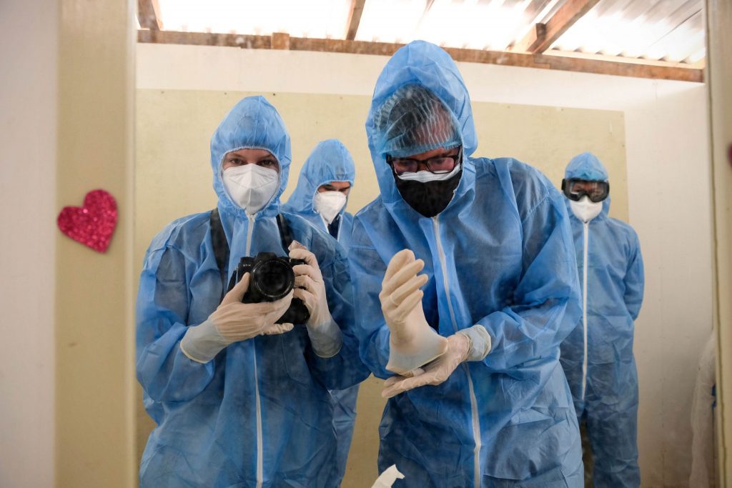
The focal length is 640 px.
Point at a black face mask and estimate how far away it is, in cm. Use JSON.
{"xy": [428, 193], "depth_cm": 125.1}
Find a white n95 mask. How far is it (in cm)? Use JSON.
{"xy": [251, 186], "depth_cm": 130.8}
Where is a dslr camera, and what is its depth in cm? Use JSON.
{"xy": [271, 283], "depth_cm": 123.8}
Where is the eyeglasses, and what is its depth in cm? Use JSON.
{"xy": [429, 163], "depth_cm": 124.1}
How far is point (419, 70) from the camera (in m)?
1.24
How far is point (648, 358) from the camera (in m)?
1.49
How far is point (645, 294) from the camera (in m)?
1.49
